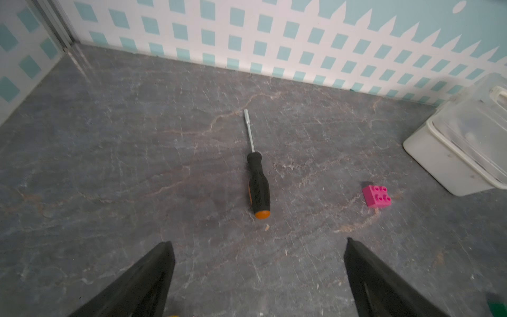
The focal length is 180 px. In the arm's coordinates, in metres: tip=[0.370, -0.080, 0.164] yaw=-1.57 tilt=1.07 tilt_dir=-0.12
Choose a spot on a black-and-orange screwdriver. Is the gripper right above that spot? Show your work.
Black-and-orange screwdriver: pixel (257, 183)
Spot straight below the gripper: (229, 269)
Offset right in the image: about 0.030 m
Offset up in the image: about 0.099 m
Image right, in the arm's axes = (cos(yaw), sin(yaw)) = (cos(-1.57), sin(-1.57)) = (0.001, -1.000)
Image up, in the arm's axes = (-sin(yaw), cos(yaw)) = (1.000, 0.001)
Move = offset right * image right + offset up * image up = 0.030 * (0.001, -1.000) + 0.099 * (1.000, 0.001) = (0.099, -0.030) m
Goal = tip + move = (0.370, -0.080) + (0.099, -0.030) = (0.469, -0.110) m
Distance to move = sqrt(0.099^2 + (-0.030)^2) = 0.103 m
Lined up (within 0.02 m)? 0.103 >= 0.02, so no
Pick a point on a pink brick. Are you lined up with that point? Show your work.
Pink brick: pixel (377, 198)
Spot straight below the gripper: (229, 269)
Offset right in the image: about 0.234 m
Offset up in the image: about 0.093 m
Image right, in the arm's axes = (cos(yaw), sin(yaw)) = (cos(-1.57), sin(-1.57)) = (0.001, -1.000)
Image up, in the arm's axes = (-sin(yaw), cos(yaw)) = (1.000, 0.001)
Move = offset right * image right + offset up * image up = 0.234 * (0.001, -1.000) + 0.093 * (1.000, 0.001) = (0.093, -0.234) m
Goal = tip + move = (0.370, -0.080) + (0.093, -0.234) = (0.463, -0.314) m
Distance to move = sqrt(0.093^2 + (-0.234)^2) = 0.252 m
Lined up (within 0.02 m)? 0.252 >= 0.02, so no
